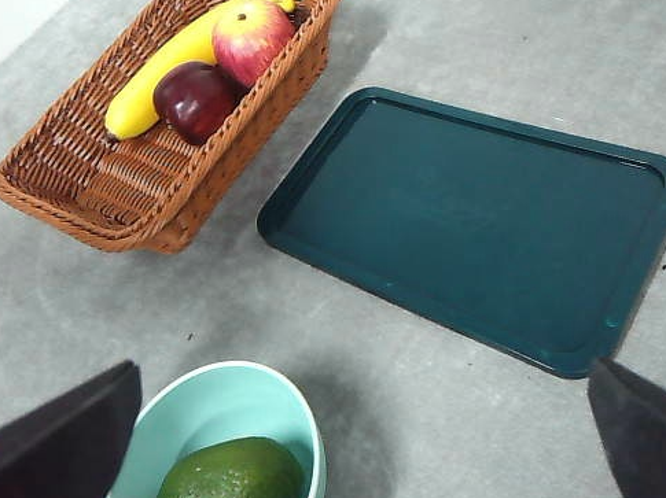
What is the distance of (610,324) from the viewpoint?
13.54 inches

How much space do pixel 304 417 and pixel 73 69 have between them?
1.741ft

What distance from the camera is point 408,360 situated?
15.06 inches

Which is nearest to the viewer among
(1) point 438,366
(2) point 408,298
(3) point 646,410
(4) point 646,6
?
(3) point 646,410

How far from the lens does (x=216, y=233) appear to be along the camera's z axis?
1.617 ft

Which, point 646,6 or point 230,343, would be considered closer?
point 230,343

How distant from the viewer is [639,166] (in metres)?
0.39

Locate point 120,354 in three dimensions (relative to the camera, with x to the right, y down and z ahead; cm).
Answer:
(-15.3, 7.6, 46.0)

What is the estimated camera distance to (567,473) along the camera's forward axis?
1.049 ft

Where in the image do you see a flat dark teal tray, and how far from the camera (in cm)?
[477,218], 41.7 cm

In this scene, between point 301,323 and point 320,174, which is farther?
point 320,174

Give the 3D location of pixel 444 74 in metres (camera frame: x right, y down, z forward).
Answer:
(0.092, -0.145, 0.505)

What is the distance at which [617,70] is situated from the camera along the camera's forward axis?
44.8cm

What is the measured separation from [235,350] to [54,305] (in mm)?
176

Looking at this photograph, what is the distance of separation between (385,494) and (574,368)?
126 mm

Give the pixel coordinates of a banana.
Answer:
[176,59]

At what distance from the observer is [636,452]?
0.336ft

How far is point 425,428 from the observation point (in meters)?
0.36

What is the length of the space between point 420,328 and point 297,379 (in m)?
0.09
